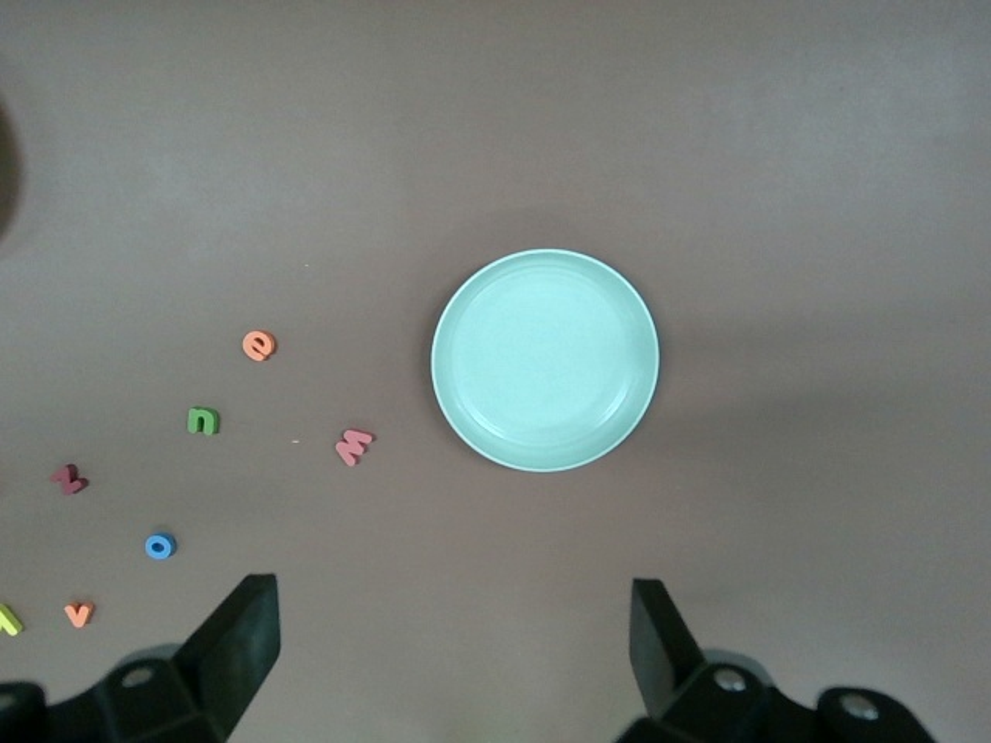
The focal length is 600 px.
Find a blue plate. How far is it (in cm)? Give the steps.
Position in the image: (545, 359)
Edges: (432, 360), (658, 360)
Apparent span = 658 - 432 = 226 px
Actual span ≈ 19.7 cm
Depth = focal length · actual span / apparent span = 600 · 19.7 / 226 = 52.3 cm
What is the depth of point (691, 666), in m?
0.114
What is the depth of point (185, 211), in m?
0.511
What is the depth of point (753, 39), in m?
0.491
